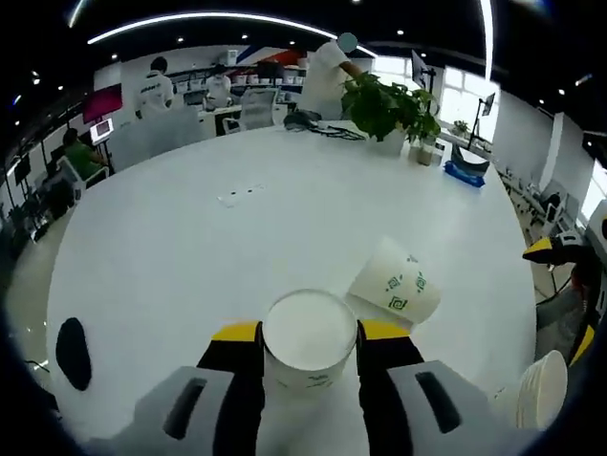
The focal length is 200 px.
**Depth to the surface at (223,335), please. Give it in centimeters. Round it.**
Around 8 cm.

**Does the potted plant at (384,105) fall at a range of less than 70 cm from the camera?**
yes

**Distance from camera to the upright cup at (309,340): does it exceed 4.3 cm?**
yes

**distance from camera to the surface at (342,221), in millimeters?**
I'd say 323 mm.

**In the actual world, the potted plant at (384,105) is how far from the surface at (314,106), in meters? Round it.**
About 0.89 m apart.

